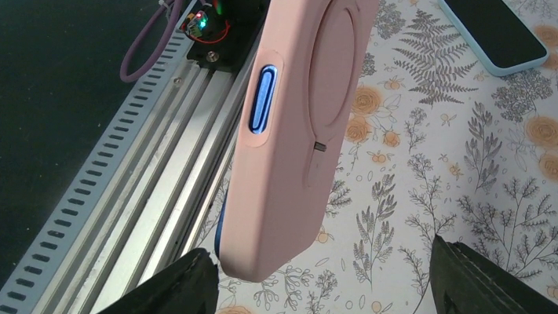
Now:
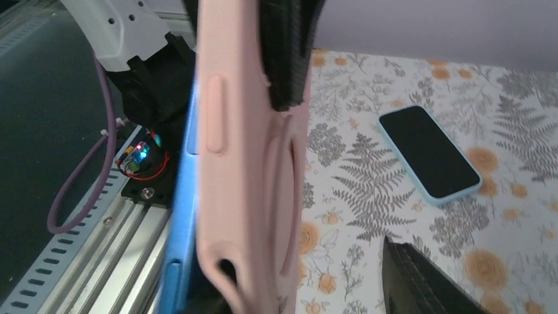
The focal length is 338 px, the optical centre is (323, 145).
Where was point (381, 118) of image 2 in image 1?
out of view
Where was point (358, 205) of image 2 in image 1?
[419, 74]
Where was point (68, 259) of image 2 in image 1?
[145, 114]
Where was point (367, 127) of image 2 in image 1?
[427, 4]
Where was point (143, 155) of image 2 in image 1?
[202, 24]
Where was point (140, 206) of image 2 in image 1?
[205, 69]
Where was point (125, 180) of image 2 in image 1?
[190, 44]
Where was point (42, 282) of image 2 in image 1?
[126, 130]
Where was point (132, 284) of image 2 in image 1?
[206, 135]
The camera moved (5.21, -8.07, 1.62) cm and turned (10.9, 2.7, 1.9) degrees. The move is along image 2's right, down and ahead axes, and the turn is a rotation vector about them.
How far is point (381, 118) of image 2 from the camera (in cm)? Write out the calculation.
In image 1: out of view, so can't triangulate
Depth ≈ 46.5 cm
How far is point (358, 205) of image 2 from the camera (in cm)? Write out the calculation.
In image 1: (419, 74)
Lens distortion: small
Without the rotation = (419, 74) rotated by (-10.9, -2.7, -1.9) degrees = (399, 137)
Shift in y = 137 − 205 = -68 px
Pixels from centre = 137 − 145 = -8 px
Depth = (focal length × move down − pixels from centre × move ahead) ÷ shift = (338 × (-8.07) − (-8) × 1.62) ÷ (-68) = (-2727.66 − (-12.96)) ÷ (-68) = -2714.7 ÷ (-68) = 39.9 cm
